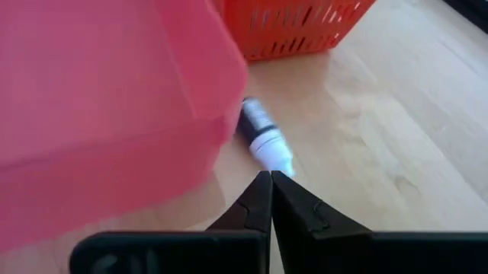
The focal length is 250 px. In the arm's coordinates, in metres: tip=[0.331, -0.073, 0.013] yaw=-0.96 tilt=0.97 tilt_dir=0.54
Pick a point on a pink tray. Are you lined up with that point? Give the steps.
Pink tray: pixel (100, 114)
Going straight down, the gripper lands at: (261, 198)
Offset right in the image ~ -0.092 m
Offset up in the image ~ 0.044 m
Image right, in the arm's axes = (cos(yaw), sin(yaw)) = (cos(-0.96), sin(-0.96)) = (0.574, -0.819)
Image up, in the arm's axes = (-sin(yaw), cos(yaw)) = (0.819, 0.574)
Move = offset right * image right + offset up * image up = -0.092 * (0.574, -0.819) + 0.044 * (0.819, 0.574) = (-0.017, 0.101) m
New position = tip + move = (0.331, -0.073) + (-0.017, 0.101) = (0.314, 0.028) m
Distance to move = sqrt((-0.017)**2 + 0.101**2) = 0.102 m
Lined up (within 0.02 m)? 0.102 >= 0.02, so no
